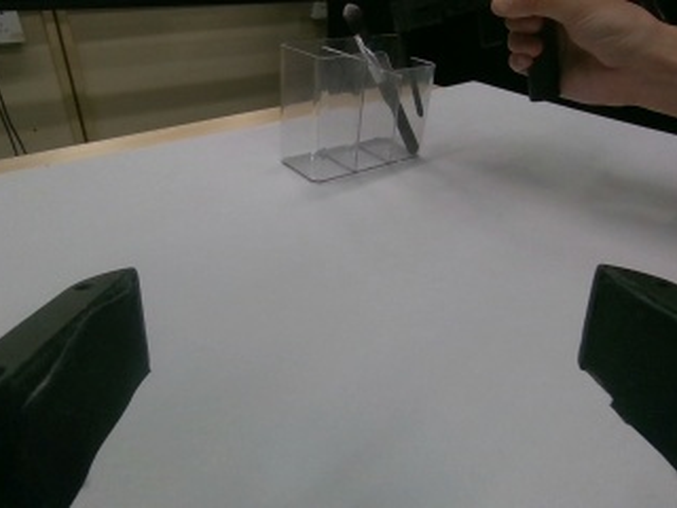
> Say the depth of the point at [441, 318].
approx. 25.7cm
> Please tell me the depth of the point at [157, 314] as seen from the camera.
approx. 24.1cm
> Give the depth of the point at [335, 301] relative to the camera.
approx. 26.1cm
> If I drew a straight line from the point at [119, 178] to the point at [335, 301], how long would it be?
approx. 22.6cm
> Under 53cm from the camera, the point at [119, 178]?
yes
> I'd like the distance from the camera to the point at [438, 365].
approx. 22.8cm
